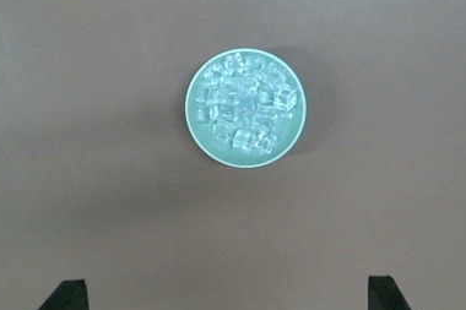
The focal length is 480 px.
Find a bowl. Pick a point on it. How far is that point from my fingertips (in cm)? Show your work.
Where the fingertips would meet: at (229, 286), depth ≈ 16.4 cm
Bowl: at (200, 134), depth ≈ 54.8 cm
Forward = object depth − fingertip depth = 54.8 − 16.4 = 38.4 cm
Right of the fingertips ≈ -5.8 cm
Down from the fingertips ≈ -3.6 cm
Total distance = √(forward² + right² + down²) = √(38.4² + (-5.8)² + (-3.6)²) = 39.0 cm
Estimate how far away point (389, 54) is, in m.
0.57
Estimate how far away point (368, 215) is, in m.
0.60
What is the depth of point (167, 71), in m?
0.58
